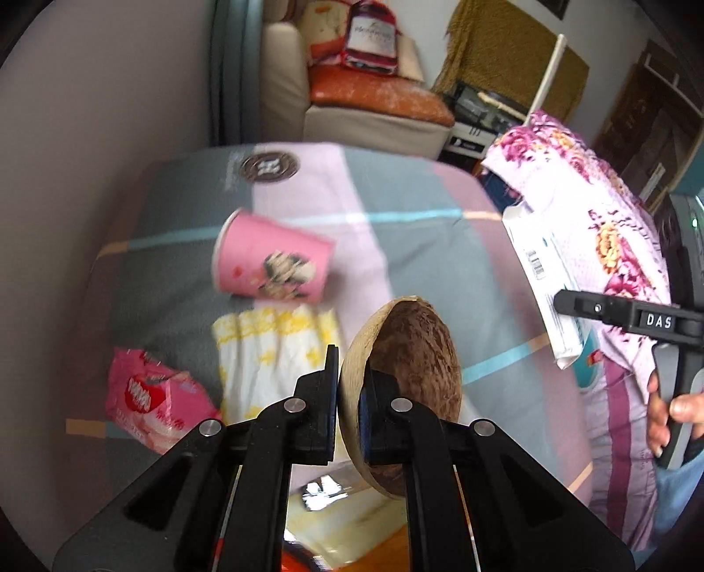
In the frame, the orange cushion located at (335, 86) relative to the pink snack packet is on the right.
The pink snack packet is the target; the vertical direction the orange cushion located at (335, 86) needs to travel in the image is down.
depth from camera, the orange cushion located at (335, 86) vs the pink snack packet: farther
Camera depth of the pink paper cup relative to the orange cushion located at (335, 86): closer.
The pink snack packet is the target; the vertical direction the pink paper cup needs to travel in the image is down.
